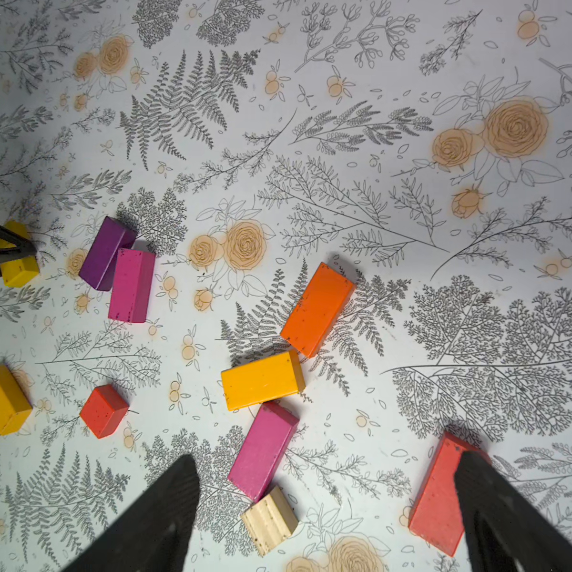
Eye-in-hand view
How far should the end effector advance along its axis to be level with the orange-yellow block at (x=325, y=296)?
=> 0.142 m in the pointing direction.
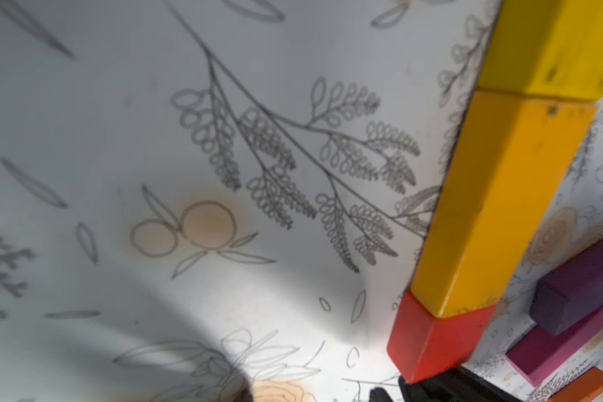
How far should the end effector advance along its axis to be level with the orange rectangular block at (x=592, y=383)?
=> 0.119 m in the pointing direction.
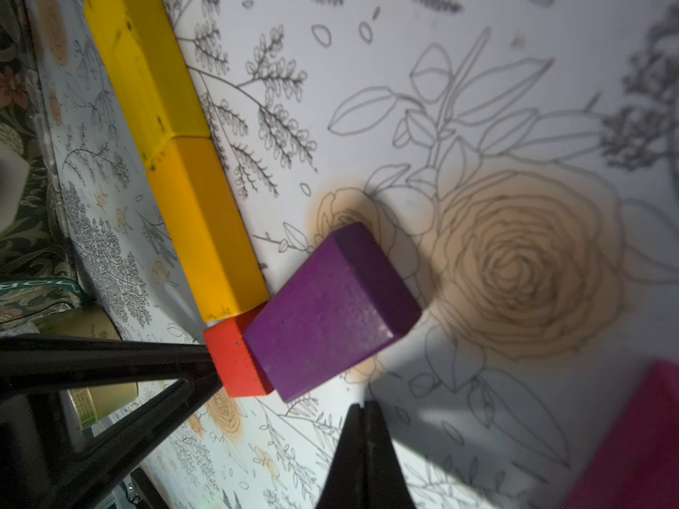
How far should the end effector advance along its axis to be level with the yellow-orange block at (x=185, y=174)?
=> 0.036 m in the pointing direction.
